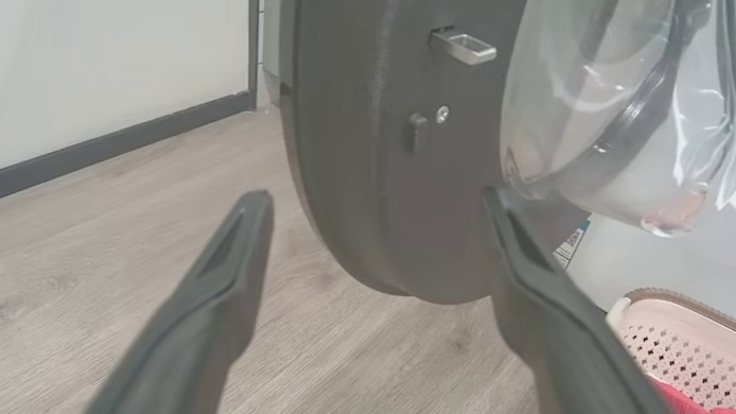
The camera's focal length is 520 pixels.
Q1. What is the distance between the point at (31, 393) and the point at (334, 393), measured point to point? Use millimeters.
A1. 335

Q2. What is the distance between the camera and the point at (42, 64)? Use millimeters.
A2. 764

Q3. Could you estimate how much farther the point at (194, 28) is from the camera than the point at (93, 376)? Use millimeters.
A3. 299

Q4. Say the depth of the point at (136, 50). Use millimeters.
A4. 858

